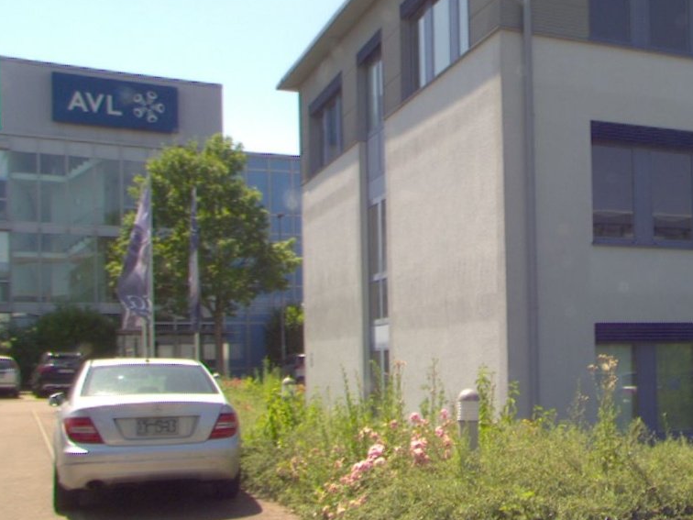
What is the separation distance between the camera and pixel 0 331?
3980 centimetres

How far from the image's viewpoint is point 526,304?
13.9m

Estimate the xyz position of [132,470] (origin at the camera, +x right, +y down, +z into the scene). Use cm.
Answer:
(-191, 186, 849)

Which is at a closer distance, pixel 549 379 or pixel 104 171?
pixel 549 379

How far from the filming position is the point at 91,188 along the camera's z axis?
47705 millimetres

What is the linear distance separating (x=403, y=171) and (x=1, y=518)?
451 inches

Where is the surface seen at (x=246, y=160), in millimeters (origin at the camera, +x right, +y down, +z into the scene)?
(-4120, -4035, 40283)

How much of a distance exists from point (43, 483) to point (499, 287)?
6.99m

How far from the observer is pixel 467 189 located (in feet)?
50.7

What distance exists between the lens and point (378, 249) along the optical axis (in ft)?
70.1

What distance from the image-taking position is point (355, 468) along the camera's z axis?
8042 mm

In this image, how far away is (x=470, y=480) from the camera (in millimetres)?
5866

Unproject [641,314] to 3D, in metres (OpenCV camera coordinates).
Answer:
(4.90, 0.84, 14.45)

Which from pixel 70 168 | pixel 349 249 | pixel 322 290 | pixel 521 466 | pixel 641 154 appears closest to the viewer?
pixel 521 466

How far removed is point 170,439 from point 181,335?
38.8 meters

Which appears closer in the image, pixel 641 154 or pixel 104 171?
pixel 641 154

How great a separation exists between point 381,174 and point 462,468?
1472 centimetres

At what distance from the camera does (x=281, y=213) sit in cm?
4912

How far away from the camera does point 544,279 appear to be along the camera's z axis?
14014 millimetres

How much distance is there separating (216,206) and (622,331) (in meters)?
29.1

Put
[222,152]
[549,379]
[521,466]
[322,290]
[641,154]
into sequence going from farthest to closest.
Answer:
[222,152]
[322,290]
[641,154]
[549,379]
[521,466]

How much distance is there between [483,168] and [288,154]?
115 feet

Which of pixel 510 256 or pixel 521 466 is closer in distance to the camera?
pixel 521 466
